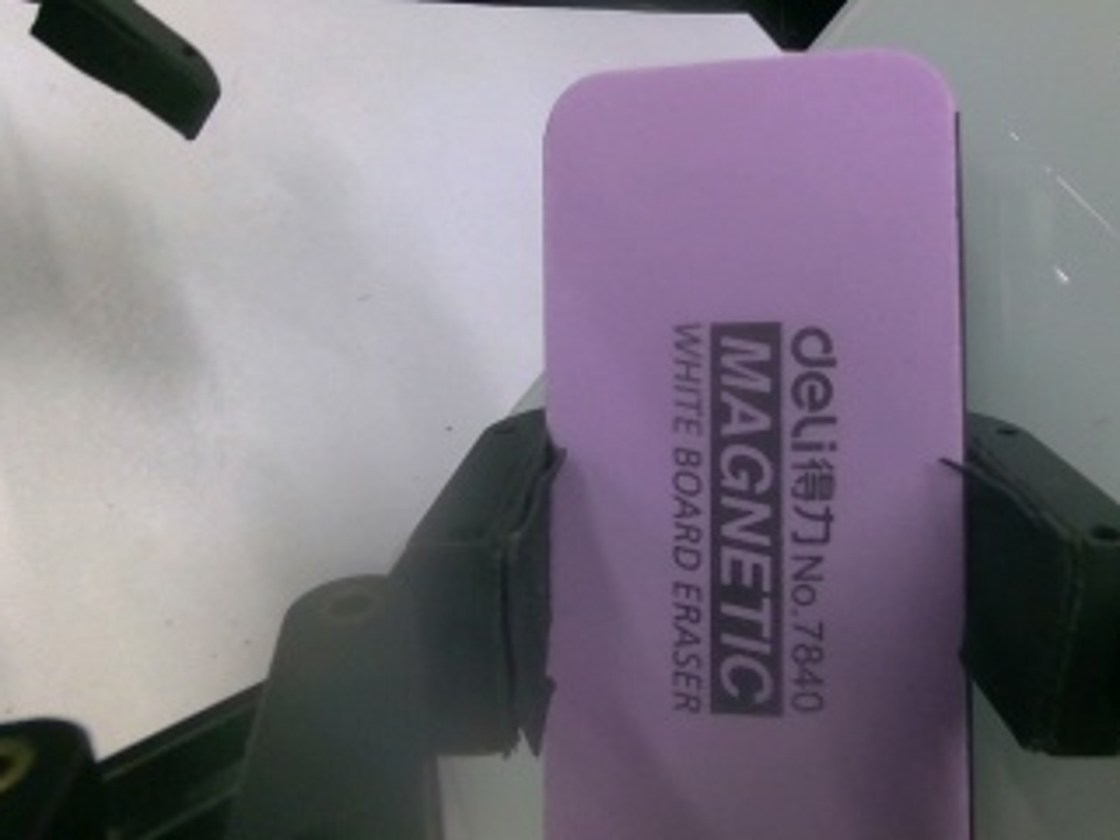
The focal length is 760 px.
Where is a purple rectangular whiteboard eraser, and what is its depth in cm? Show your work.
Location: (757, 708)
Edges: (561, 446), (960, 446)
Span in pixels = 960 - 561 = 399 px
True span: about 4.1 cm
Distance from the camera = focal length * true span / span in pixels = 760 * 4.1 / 399 = 7.8 cm
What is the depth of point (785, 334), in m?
0.078
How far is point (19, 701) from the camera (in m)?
0.173
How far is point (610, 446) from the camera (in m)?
0.081
